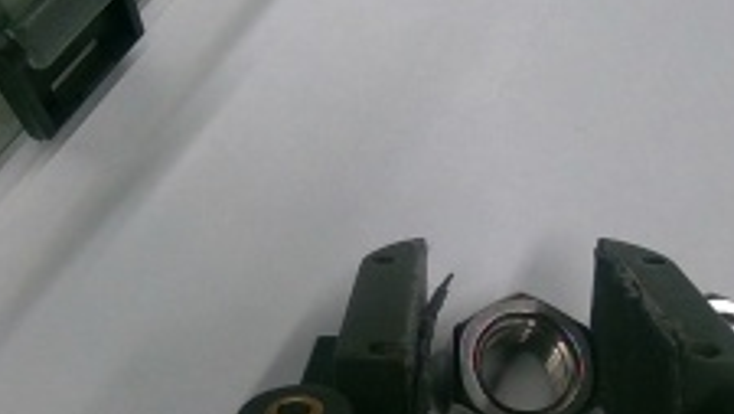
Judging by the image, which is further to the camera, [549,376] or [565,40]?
[565,40]

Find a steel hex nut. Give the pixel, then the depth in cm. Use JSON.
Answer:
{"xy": [517, 366], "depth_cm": 9.9}

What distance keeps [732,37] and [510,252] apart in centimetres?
7.5

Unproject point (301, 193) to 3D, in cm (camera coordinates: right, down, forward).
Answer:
(-1.1, -0.2, 12.6)

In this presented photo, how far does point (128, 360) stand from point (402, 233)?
0.05m

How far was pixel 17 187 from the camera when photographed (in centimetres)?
12.5

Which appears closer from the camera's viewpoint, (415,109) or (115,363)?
(115,363)

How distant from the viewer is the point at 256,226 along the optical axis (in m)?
0.12

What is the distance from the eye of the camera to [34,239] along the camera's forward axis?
4.74 inches

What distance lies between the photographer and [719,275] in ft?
0.39

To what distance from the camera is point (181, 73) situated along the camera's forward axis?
0.452 feet

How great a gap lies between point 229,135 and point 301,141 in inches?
0.50

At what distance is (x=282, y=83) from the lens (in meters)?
0.14

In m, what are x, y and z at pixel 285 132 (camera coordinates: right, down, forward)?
(-0.014, -0.013, 0.132)

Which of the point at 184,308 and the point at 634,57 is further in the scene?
the point at 634,57

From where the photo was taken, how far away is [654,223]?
4.88 inches

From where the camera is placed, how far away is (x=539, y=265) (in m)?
0.12

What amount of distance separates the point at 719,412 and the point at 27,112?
0.349ft
